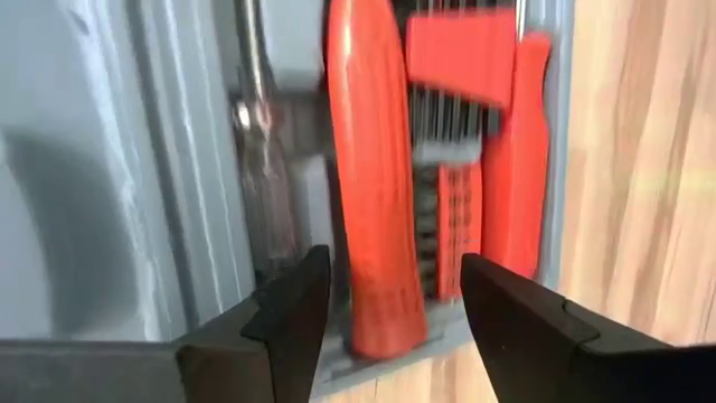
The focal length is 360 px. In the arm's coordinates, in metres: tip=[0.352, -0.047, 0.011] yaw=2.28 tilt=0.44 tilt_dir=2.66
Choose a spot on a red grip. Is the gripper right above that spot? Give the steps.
Red grip: at (367, 202)
Going straight down, the gripper lands at: (394, 268)
Offset right in the image: about -0.009 m
Offset up in the image: about 0.021 m
Image right, in the arm's axes = (cos(yaw), sin(yaw)) = (cos(2.28), sin(2.28)) = (-0.651, 0.759)
Image up, in the arm's axes = (-sin(yaw), cos(yaw)) = (-0.759, -0.651)
Move = offset right * image right + offset up * image up = -0.009 * (-0.651, 0.759) + 0.021 * (-0.759, -0.651) = (-0.010, -0.021) m
Target = tip + move = (0.352, -0.047) + (-0.010, -0.021) = (0.342, -0.068) m
Length of the move = sqrt((-0.010)^2 + (-0.021)^2) = 0.023 m
Lined up (within 0.02 m)? 0.023 >= 0.02, so no
